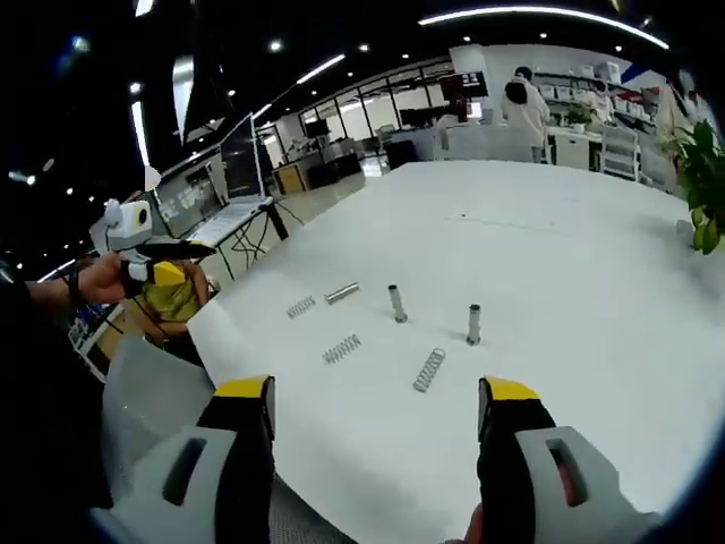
### For this image, is the camera closer to the spot at 216,235 or not, when compared with the spot at 537,113? Return a boolean.
true

### is the spot at 409,472 nearer to camera compared to the spring at 429,370
Return a boolean.
true

### I need the actual distance from the spring at 429,370 to the spot at 537,113, not the on-screen one. (in millimetres)
roughly 2508 millimetres

### Of the spot at 333,274 and the spot at 214,138, which one is farther from the camera?
The spot at 214,138, it's more distant.

